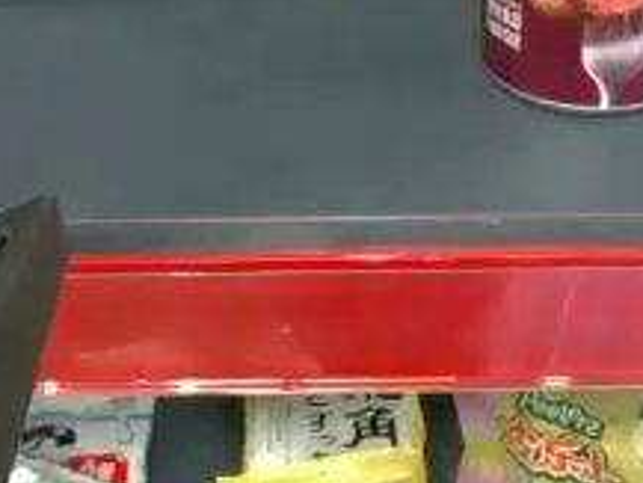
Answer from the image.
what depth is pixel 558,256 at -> 0.271 meters
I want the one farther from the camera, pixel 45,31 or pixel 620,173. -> pixel 45,31
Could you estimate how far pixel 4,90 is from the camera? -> 0.323 meters
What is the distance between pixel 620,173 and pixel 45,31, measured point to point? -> 0.205 meters
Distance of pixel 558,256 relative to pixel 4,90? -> 0.186 meters
